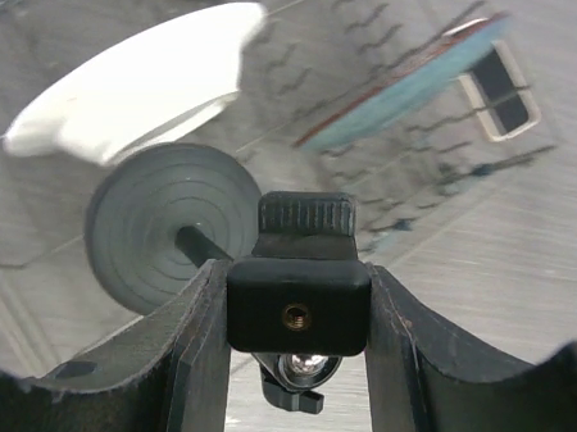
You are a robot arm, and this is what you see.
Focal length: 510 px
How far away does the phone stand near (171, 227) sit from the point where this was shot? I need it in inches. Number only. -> 12.2
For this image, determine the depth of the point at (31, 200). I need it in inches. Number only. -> 18.7
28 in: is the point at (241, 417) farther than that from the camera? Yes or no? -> no
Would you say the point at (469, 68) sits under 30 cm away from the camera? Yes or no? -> no
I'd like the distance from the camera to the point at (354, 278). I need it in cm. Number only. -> 12.9
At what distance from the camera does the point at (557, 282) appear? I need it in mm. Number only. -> 618
